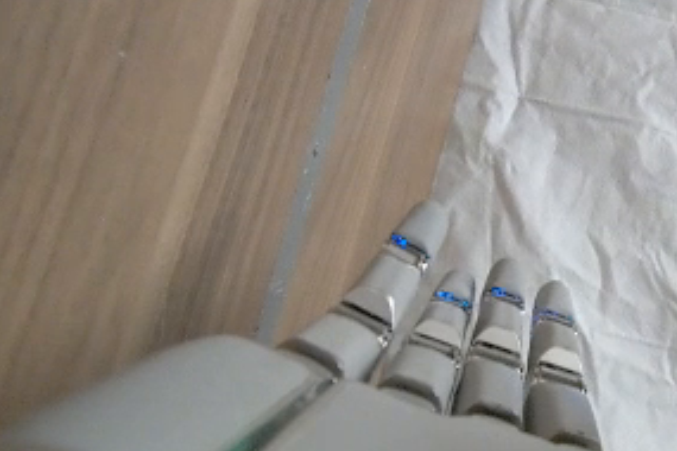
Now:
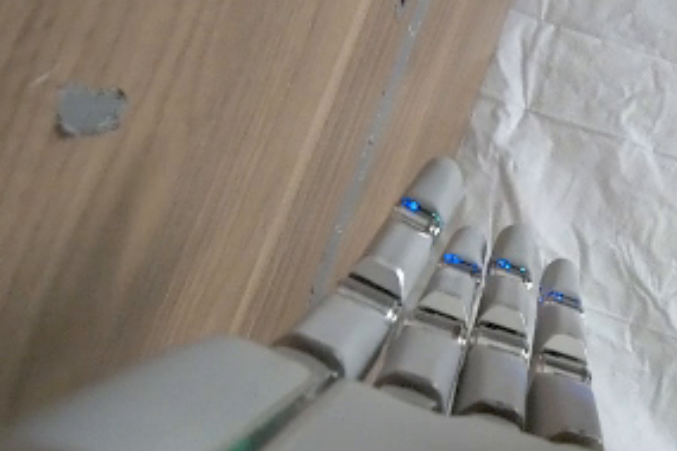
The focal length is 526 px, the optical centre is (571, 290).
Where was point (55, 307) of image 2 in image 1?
out of view
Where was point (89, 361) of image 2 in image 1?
out of view
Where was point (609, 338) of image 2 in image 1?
[643, 369]
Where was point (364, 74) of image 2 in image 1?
[291, 44]
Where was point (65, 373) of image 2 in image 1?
out of view
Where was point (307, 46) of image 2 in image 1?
out of view
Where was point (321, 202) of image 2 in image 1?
[238, 253]
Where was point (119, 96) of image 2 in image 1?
out of view
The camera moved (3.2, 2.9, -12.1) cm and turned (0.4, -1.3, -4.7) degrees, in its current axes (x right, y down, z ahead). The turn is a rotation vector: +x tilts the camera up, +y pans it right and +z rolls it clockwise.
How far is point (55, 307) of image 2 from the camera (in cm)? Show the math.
Match in image 1: out of view, so can't triangulate
Estimated depth ≈ 17.1 cm
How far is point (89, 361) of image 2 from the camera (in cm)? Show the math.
Match in image 1: out of view, so can't triangulate
Estimated depth ≈ 19.1 cm
